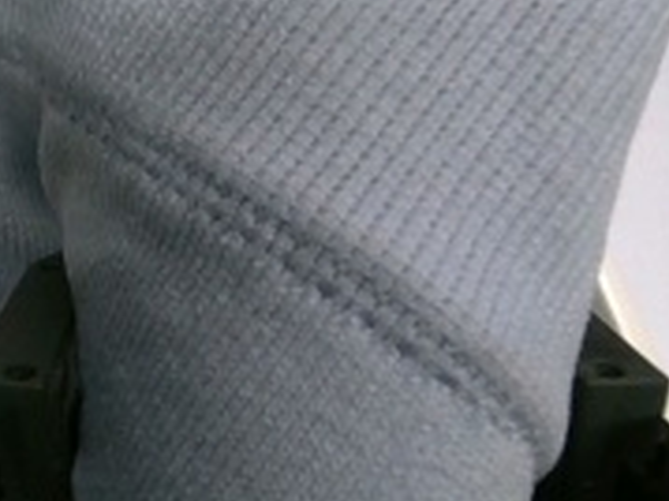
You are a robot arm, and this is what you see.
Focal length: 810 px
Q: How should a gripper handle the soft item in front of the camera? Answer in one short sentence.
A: Hold it gently but securely, and avoid snagging the knit or pulling at the seam.
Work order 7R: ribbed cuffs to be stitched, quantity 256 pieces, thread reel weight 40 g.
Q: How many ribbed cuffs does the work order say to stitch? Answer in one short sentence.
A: The work order calls for 256 pieces.
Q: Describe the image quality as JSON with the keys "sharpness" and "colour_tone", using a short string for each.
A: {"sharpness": "slightly soft", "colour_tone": "cool and muted"}
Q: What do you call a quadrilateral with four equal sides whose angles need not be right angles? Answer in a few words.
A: A rhombus
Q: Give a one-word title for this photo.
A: Fabric
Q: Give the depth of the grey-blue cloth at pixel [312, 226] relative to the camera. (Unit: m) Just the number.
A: 0.069
